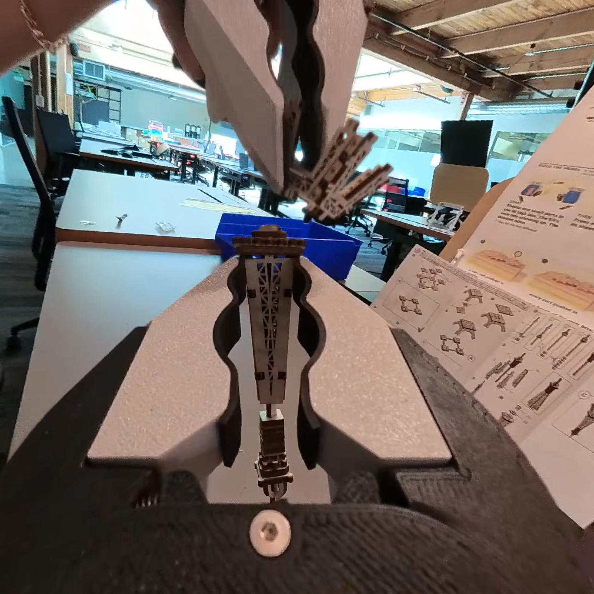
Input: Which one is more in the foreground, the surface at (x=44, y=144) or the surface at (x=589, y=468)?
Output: the surface at (x=589, y=468)
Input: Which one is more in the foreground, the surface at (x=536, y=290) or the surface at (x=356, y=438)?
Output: the surface at (x=356, y=438)
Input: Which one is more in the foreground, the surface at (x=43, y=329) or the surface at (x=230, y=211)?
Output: the surface at (x=43, y=329)
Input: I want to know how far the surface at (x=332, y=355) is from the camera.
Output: about 0.086m
